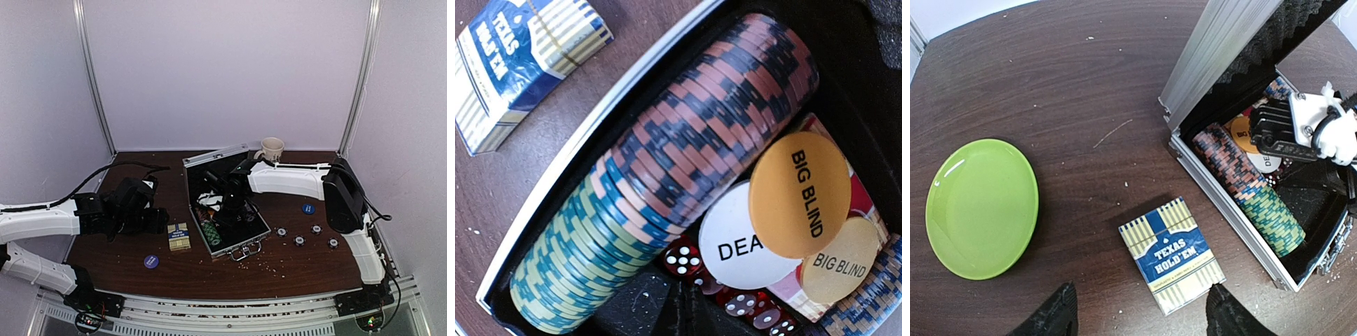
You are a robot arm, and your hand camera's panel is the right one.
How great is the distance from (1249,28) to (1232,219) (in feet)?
0.572

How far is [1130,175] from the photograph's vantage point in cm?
24.2

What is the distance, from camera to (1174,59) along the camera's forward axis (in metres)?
0.304

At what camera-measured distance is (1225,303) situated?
7.3cm

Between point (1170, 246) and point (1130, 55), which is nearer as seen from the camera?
point (1170, 246)

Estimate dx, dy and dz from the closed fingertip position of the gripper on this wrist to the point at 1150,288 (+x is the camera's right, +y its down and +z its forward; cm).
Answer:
(0.8, 4.4, 9.4)

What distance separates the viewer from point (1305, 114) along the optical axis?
11.7 cm

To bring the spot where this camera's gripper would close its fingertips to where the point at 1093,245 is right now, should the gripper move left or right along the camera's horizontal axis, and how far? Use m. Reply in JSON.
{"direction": "left", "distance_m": 0.045}

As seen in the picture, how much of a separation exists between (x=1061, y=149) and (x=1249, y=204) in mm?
201

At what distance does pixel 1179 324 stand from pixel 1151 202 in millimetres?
126

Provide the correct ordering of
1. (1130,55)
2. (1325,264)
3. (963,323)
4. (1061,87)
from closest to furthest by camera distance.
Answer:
(963,323)
(1325,264)
(1061,87)
(1130,55)

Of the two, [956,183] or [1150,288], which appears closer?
[1150,288]

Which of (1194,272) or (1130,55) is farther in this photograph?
(1130,55)

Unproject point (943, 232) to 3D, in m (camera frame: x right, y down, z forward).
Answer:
(-0.219, 0.064, 0.195)

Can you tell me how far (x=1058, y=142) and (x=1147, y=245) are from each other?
147 millimetres

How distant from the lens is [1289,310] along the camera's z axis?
0.654ft

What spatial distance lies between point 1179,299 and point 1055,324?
0.144 metres

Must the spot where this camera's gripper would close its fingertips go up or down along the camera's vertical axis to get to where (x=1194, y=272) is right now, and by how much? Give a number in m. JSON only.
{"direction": "down", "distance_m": 0.032}

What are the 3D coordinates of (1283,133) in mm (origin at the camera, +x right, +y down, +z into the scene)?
(88, -25, 124)

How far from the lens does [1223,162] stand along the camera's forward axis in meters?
0.210

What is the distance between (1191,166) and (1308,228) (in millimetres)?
169

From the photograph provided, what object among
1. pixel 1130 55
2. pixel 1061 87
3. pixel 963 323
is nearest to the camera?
pixel 963 323

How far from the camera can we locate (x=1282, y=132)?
12.4cm

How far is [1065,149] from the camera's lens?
0.811 ft

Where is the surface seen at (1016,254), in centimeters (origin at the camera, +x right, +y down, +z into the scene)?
(-11.5, 7.4, 19.1)

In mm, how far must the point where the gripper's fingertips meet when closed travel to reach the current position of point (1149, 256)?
104

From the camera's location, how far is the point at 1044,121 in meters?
0.258
